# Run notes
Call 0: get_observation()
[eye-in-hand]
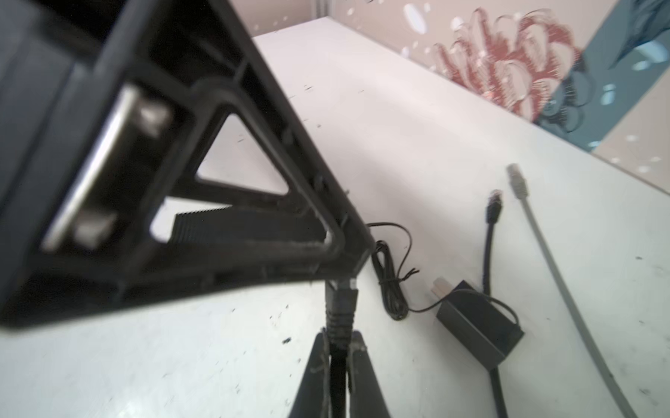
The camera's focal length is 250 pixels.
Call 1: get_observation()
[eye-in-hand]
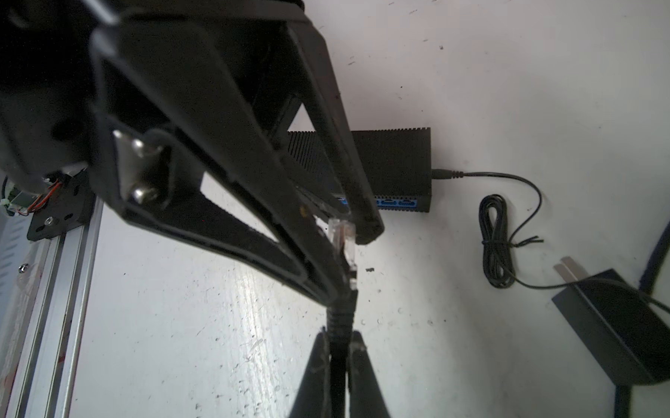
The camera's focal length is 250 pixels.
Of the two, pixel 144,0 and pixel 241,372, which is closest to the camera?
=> Pixel 144,0, by the look of it.
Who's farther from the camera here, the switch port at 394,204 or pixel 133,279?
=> That's pixel 133,279.
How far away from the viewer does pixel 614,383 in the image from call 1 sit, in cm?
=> Depth: 14.8 cm.
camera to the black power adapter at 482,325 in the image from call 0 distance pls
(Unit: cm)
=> About 17.7 cm.
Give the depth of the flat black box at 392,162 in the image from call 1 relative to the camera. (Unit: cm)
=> Roughly 21.4 cm.
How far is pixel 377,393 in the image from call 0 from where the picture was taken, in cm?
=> Its depth is about 6.7 cm.
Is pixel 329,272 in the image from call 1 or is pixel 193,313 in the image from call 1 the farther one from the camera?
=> Pixel 193,313 in the image from call 1 is farther.
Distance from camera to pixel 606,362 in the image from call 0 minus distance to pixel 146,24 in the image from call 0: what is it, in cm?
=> Depth difference is 16.2 cm.
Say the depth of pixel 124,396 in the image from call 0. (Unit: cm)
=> Pixel 124,396 in the image from call 0 sits about 18.6 cm away.
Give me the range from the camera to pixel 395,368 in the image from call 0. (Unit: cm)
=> Depth: 19.6 cm.
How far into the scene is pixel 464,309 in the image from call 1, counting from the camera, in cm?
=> Pixel 464,309 in the image from call 1 sits about 18.3 cm away.
